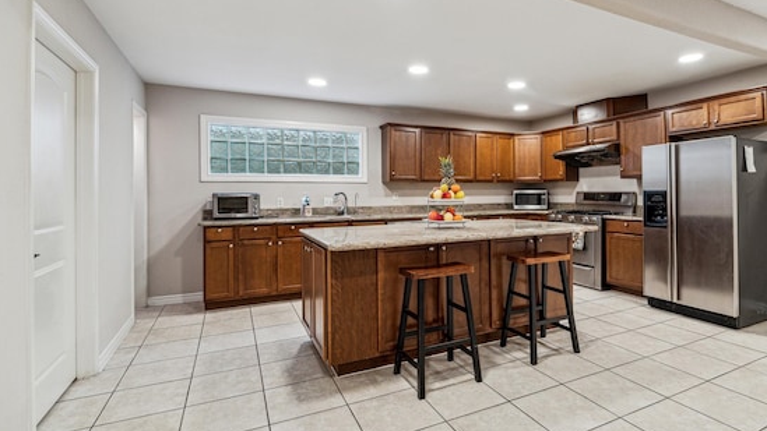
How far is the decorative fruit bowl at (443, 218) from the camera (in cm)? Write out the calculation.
Edges: (425, 219), (466, 219)
Real size ≈ 34.1 cm
Size in pixels = 466 - 425 = 41 px
Focal length ≈ 400 px
Distance = focal length × real size / size in pixels = 400 × 34.1 / 41 = 332.7 cm
